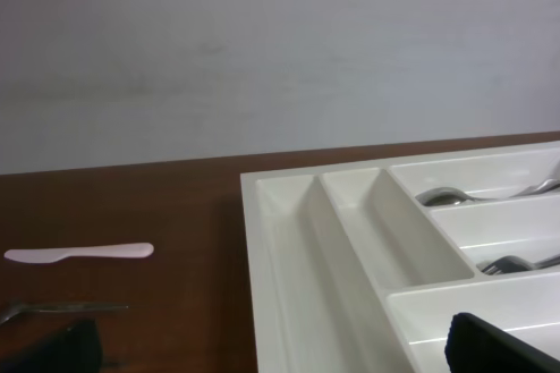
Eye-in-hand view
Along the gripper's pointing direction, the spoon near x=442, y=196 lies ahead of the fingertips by 0.336 m.
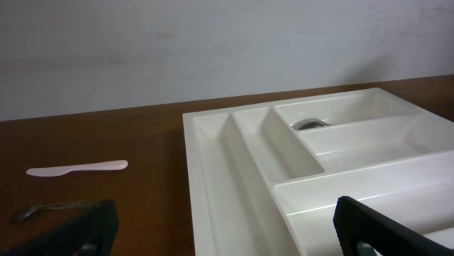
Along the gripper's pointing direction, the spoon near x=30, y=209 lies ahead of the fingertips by 0.162 m.
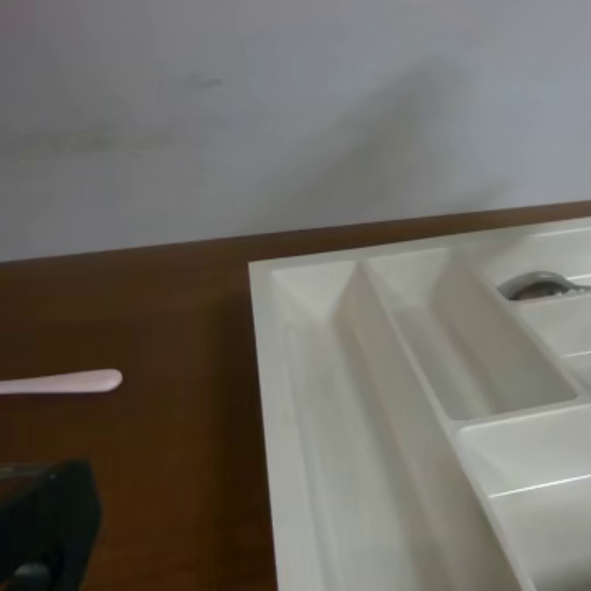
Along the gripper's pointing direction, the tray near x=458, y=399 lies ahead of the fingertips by 0.223 m.
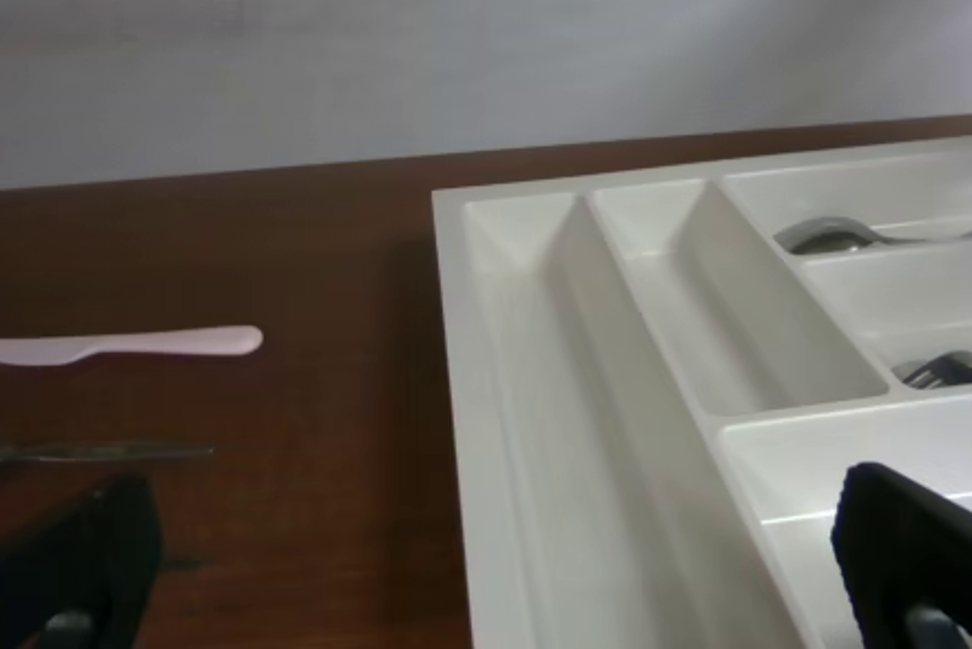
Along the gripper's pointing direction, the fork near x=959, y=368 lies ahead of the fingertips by 0.212 m.
